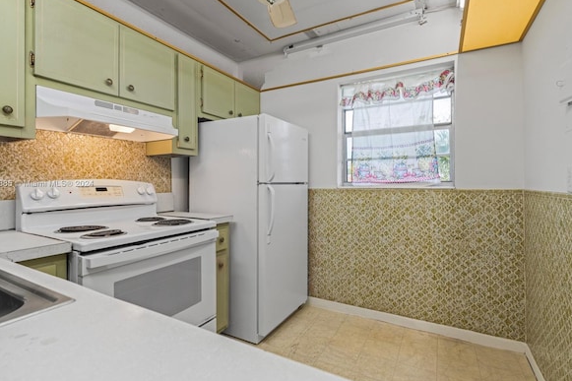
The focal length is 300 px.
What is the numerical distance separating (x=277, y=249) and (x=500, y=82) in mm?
2047

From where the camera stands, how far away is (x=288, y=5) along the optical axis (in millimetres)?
1714

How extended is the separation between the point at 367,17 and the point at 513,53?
1109 millimetres

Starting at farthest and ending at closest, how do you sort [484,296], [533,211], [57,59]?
[484,296]
[533,211]
[57,59]

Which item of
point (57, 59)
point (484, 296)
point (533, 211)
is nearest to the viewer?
point (57, 59)

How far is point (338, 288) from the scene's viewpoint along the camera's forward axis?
9.19 feet

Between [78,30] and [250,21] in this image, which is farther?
[250,21]

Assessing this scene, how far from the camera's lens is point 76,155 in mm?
1967

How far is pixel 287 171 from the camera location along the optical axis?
2513 mm

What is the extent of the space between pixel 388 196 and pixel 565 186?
124 cm

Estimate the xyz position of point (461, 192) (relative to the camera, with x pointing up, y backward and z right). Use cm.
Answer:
(-1, -230, 133)

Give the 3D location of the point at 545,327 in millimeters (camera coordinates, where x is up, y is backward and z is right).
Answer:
(-747, -1680, 1421)

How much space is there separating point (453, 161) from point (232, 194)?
1776 millimetres

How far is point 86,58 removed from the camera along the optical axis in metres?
1.67

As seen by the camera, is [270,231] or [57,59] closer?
[57,59]

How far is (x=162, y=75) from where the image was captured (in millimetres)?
2113

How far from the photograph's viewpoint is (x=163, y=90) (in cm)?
212

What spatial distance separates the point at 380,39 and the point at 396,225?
162 cm

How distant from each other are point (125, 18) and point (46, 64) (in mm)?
1003

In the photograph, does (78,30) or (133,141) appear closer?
(78,30)

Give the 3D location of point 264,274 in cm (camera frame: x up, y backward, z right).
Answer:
(-62, -225, -16)

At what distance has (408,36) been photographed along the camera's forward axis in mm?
2518

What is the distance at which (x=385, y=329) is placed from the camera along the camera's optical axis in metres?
2.48
